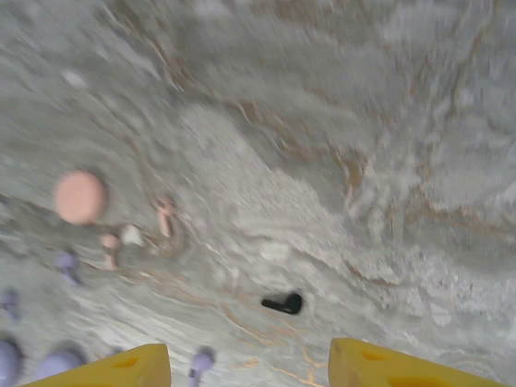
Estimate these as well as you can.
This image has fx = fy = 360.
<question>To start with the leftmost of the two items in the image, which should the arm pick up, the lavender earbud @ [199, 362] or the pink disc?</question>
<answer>The pink disc.</answer>
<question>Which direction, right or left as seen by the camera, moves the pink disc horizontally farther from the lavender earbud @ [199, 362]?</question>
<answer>Left.</answer>
